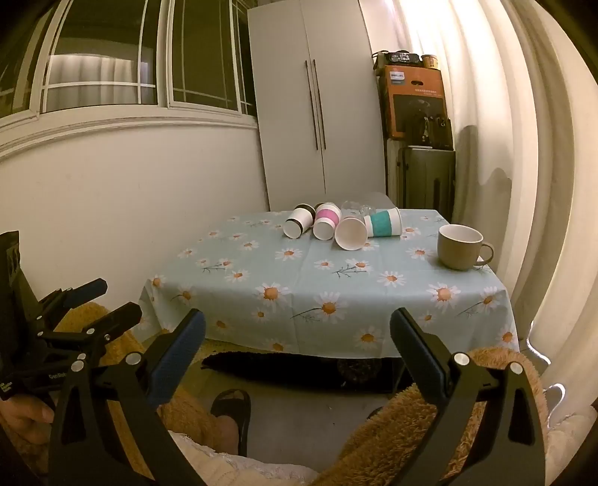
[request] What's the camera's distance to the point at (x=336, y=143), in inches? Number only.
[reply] 65.6
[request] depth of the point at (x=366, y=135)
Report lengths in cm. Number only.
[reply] 157.8
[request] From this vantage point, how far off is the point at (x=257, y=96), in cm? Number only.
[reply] 162.0
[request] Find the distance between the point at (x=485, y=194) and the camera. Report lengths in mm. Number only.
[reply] 814
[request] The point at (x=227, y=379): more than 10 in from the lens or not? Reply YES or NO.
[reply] YES
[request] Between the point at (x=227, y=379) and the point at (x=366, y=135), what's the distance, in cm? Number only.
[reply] 178.6
